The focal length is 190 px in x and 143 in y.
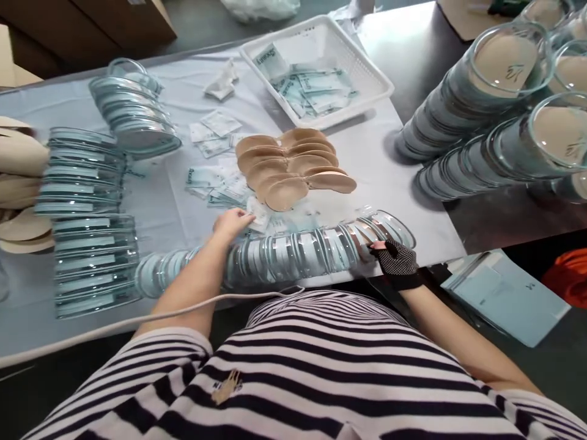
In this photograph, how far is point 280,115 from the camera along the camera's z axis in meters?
0.648

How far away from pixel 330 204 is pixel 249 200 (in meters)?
0.245

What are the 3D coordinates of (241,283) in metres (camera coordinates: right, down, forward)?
(-0.129, 0.210, 0.504)

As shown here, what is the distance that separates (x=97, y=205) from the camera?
66.0 cm

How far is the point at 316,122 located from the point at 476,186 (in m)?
0.481

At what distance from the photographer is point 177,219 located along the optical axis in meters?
0.686

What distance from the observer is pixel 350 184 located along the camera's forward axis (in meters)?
0.548

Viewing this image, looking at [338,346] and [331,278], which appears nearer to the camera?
[338,346]

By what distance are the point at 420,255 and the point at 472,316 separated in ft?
1.150

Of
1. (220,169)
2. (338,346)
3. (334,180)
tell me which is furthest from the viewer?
(220,169)

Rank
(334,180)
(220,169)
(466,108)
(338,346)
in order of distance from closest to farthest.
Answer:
(338,346) → (466,108) → (334,180) → (220,169)

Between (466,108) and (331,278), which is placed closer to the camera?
(466,108)

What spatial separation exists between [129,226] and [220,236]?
1.357ft

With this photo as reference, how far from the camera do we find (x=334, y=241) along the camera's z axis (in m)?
0.468

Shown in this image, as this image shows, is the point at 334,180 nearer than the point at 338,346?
No

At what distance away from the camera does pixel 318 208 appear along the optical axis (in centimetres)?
59.9

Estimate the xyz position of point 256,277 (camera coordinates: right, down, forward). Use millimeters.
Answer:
(-88, 188, 492)

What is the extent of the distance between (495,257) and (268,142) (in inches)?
32.40

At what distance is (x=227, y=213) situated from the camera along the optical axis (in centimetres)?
48.9

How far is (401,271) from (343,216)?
11.35 inches

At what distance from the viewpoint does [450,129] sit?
0.406m

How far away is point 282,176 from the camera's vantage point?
556 millimetres

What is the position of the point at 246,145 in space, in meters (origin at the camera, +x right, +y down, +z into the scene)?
(-0.136, -0.293, 0.580)
